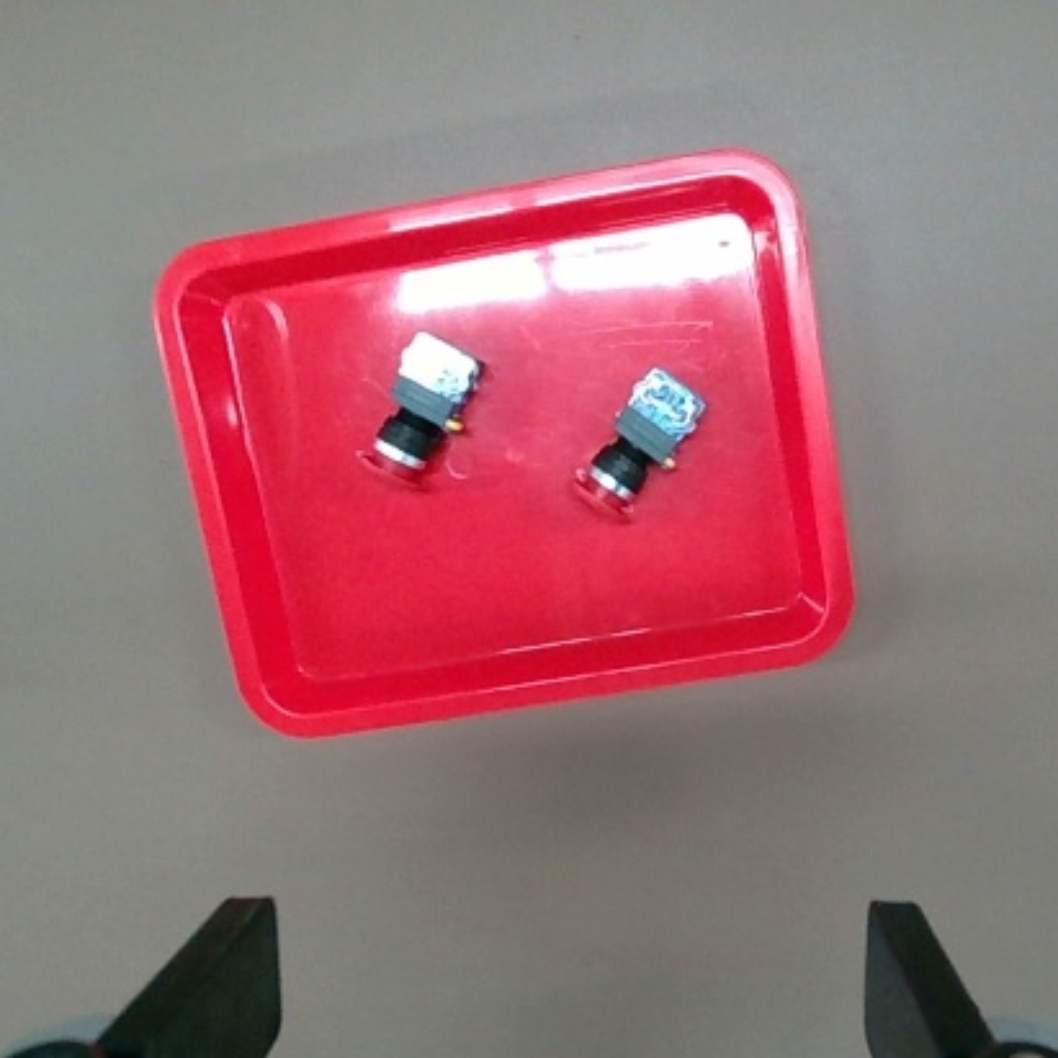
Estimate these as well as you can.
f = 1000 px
Tell me how wide the red tray is. No need to be exact.
Answer:
13in
